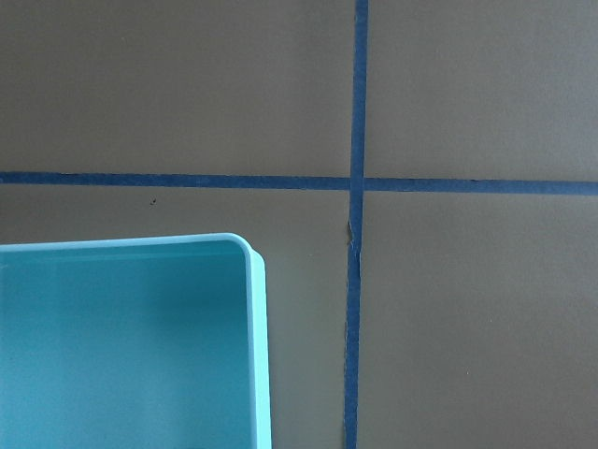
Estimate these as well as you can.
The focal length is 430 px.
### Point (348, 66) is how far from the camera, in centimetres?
34.2 cm.

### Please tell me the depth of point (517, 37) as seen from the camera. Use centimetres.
33.5 cm.

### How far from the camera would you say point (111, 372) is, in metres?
0.333 m.

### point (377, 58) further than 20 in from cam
No.

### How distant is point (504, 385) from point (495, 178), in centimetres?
15.5 cm.

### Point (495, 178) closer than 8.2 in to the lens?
No.

